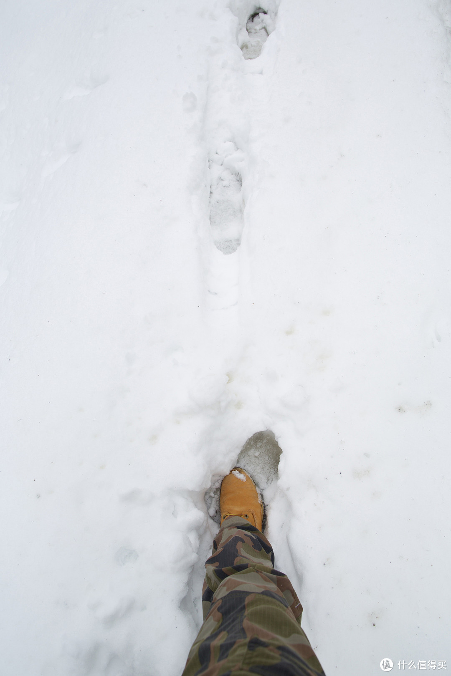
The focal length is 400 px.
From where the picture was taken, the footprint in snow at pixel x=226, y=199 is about 1078 millimetres away.
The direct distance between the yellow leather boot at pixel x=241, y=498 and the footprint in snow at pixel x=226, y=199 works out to 761 millimetres.
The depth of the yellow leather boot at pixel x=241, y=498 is 919 millimetres.
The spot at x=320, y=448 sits 875 millimetres from the camera.
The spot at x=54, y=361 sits 937 millimetres from the camera.
